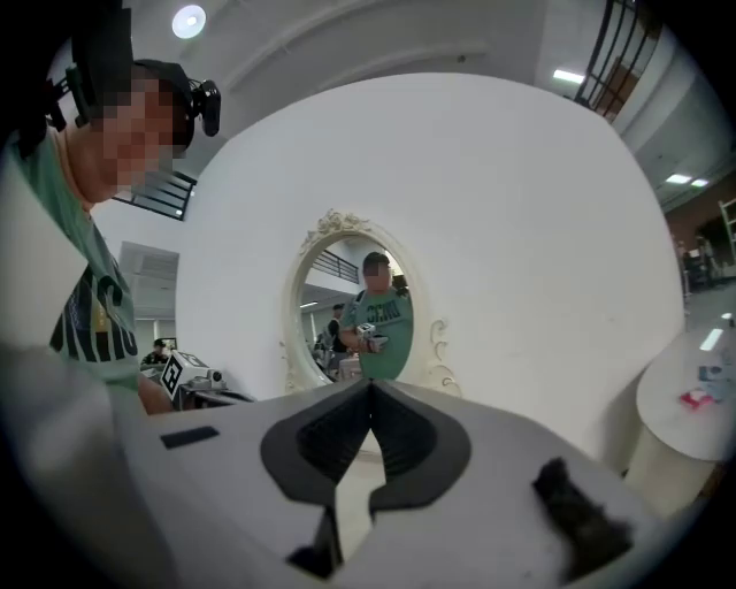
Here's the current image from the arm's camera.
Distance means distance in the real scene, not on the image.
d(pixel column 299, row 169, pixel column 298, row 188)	12.9 cm.
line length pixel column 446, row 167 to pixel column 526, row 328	57.0 cm.
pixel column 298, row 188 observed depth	70.2 cm.
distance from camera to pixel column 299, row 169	72.1 cm.
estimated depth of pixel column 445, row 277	46.9 cm.
